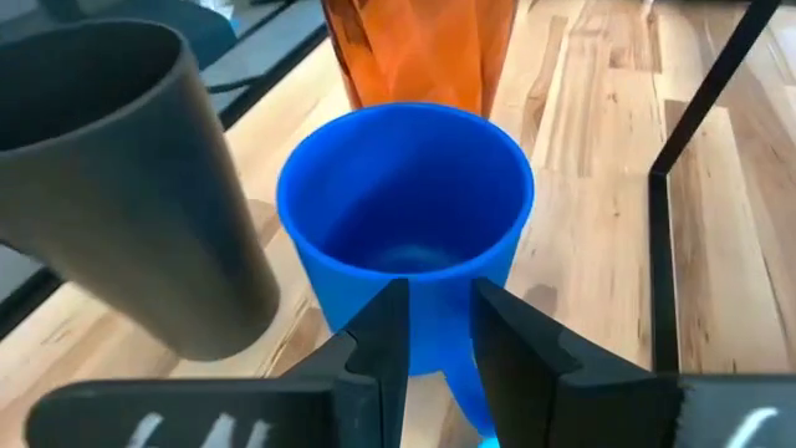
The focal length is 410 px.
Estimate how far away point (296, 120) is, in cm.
32.7
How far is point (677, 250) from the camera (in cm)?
22.7
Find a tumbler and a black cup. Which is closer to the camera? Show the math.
Tumbler: pixel (423, 50), depth ≈ 16.2 cm
Black cup: pixel (124, 187), depth ≈ 11.1 cm
Comparison: 11.1 < 16.2
Closer to the camera: black cup
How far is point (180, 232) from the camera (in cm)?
13.4
